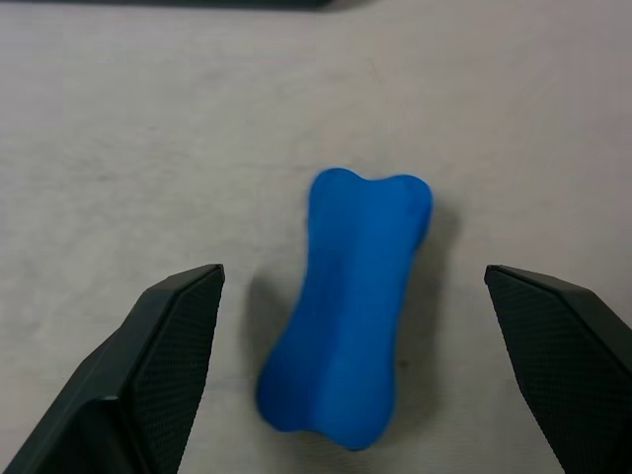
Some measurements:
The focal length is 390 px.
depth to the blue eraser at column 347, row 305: 10 cm.
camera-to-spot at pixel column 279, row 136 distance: 14 cm.
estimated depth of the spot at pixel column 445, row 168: 13 cm.
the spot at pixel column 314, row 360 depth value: 10 cm.
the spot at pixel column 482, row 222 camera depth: 12 cm.
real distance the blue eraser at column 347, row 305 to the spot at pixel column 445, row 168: 6 cm.
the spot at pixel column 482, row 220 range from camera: 12 cm.
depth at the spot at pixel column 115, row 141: 15 cm.
